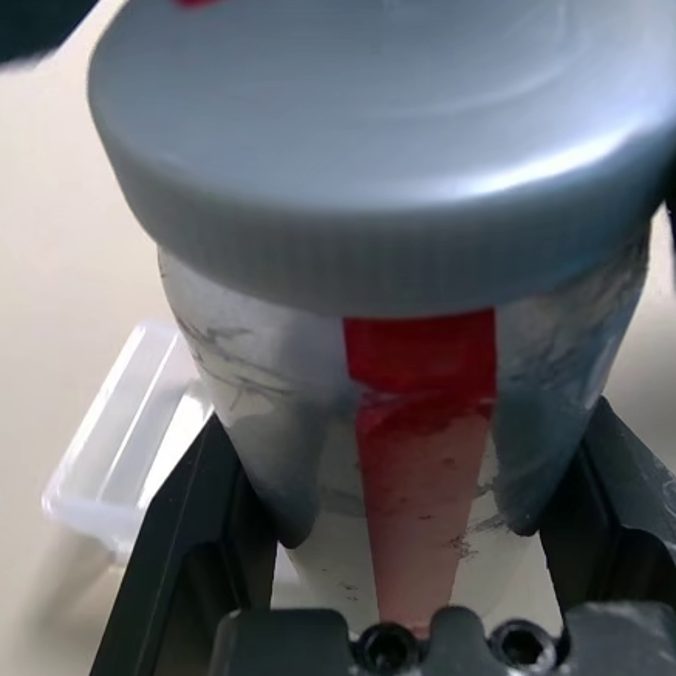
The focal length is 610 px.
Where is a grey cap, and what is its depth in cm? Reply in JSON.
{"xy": [347, 155], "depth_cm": 4.5}
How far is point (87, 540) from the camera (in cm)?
25.4
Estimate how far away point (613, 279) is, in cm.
5.5
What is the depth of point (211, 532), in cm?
8.0
